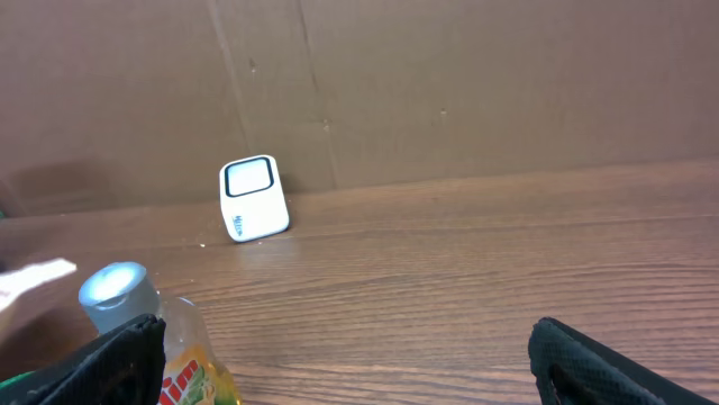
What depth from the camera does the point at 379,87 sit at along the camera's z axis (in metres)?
0.575

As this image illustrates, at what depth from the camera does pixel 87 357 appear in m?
0.069

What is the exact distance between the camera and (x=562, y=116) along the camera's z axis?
55.1 centimetres

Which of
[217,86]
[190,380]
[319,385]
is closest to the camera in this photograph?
[190,380]

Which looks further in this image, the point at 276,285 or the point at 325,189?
the point at 325,189

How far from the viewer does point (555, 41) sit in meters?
0.509

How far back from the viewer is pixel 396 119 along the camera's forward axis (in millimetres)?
594

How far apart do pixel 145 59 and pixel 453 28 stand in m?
0.508

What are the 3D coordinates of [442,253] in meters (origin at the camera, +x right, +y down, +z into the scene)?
(0.102, 0.063, 0.435)

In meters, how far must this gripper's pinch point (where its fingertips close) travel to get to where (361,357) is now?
0.244

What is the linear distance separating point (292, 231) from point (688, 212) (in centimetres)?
50.6

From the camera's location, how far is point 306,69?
1.903 feet

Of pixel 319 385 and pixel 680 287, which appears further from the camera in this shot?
pixel 680 287

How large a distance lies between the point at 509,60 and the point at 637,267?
0.324m

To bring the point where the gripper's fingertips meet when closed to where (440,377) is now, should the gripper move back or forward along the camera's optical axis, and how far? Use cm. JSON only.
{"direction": "forward", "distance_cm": 19.2}

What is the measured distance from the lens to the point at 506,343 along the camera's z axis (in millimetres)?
305

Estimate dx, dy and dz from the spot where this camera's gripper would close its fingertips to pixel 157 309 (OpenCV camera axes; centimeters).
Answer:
(-10.8, 2.4, 10.2)

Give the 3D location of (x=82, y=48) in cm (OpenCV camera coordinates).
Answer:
(-47.5, -26.4, 62.6)

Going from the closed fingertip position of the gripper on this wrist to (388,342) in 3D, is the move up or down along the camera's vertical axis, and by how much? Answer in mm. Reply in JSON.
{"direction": "down", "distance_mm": 92}

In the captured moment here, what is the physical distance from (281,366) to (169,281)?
0.781 ft

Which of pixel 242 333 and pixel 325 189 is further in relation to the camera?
pixel 325 189

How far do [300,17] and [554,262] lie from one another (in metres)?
0.480

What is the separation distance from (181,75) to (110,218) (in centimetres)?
32.7

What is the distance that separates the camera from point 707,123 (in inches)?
20.63

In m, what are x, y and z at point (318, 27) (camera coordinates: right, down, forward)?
(-0.057, -0.263, 0.550)

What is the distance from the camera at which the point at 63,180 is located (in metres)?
0.763

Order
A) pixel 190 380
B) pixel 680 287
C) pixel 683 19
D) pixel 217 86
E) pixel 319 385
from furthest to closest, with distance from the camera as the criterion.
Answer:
pixel 217 86, pixel 683 19, pixel 680 287, pixel 319 385, pixel 190 380
